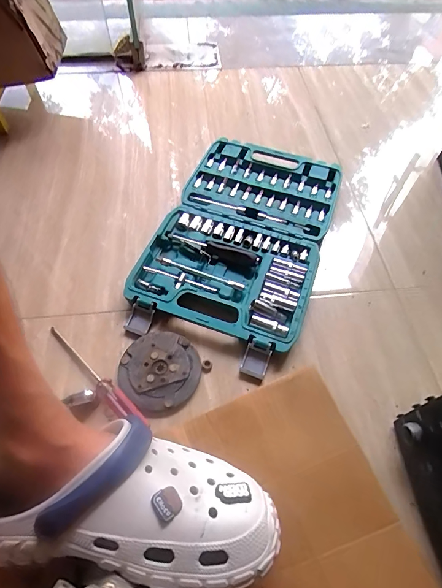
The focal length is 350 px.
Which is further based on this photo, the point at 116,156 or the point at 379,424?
the point at 116,156

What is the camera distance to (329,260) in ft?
1.80

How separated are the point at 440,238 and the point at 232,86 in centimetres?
53.7

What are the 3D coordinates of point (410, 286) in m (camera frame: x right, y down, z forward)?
(0.289, -0.012, 0.536)

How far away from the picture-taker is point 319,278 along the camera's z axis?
1.786 feet

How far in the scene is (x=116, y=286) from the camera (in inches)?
20.43

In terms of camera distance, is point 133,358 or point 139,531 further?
point 133,358

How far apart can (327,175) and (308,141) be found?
0.20 metres

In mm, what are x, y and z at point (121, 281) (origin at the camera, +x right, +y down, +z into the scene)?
(-148, -18, 521)

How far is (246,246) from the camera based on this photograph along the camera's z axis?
1.748ft

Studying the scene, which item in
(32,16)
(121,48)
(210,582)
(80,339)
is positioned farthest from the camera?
(121,48)

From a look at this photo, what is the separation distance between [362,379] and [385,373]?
0.105 feet

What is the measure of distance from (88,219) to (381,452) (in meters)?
0.54

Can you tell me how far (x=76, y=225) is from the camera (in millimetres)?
574

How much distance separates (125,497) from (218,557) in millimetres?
83

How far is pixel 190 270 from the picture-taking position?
50.5 centimetres

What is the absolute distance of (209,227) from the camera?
1.805 ft

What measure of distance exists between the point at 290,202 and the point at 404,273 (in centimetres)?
21.2

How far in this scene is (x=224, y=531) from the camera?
0.889 ft

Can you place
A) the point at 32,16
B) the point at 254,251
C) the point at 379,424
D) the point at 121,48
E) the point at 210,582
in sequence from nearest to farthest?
the point at 210,582 < the point at 379,424 < the point at 254,251 < the point at 32,16 < the point at 121,48

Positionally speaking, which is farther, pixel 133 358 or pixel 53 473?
pixel 133 358

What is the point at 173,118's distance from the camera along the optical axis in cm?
72.9

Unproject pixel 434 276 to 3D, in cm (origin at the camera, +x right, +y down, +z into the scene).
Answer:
(33.1, -2.8, 54.5)
